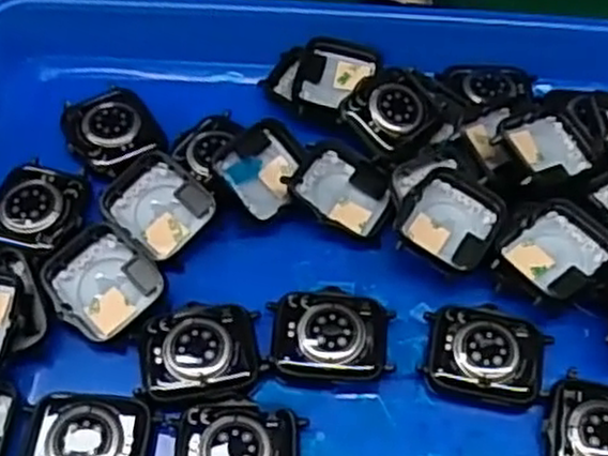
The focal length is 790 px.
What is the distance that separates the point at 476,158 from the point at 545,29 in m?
0.108

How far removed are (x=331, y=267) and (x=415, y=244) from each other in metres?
0.036

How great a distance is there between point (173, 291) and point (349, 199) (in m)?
0.085

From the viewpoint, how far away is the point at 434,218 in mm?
322

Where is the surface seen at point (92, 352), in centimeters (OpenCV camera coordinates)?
(-7.9, 4.7, 29.8)

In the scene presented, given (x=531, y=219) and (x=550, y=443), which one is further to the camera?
(x=531, y=219)

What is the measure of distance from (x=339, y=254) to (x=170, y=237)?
2.72 inches

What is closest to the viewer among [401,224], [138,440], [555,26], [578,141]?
[138,440]

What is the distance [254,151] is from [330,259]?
2.29 inches

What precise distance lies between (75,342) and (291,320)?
81 mm

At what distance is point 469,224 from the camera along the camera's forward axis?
0.322 meters

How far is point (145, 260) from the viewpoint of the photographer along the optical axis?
31.1 centimetres

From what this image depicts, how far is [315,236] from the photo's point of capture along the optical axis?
12.94 inches

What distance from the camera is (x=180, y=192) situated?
1.083 feet

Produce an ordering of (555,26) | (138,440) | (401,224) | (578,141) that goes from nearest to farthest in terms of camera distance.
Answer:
(138,440) → (401,224) → (578,141) → (555,26)

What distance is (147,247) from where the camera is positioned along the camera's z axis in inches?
12.74

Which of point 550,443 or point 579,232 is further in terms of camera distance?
point 579,232

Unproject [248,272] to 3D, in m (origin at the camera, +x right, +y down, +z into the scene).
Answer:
(-0.022, 0.018, 0.318)

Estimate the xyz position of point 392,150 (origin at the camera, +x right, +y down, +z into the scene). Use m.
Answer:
(0.038, -0.033, 0.338)

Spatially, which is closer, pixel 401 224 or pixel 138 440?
pixel 138 440

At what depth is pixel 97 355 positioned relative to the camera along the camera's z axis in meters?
0.298

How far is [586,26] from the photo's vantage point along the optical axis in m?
0.387

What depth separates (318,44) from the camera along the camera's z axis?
37.0cm
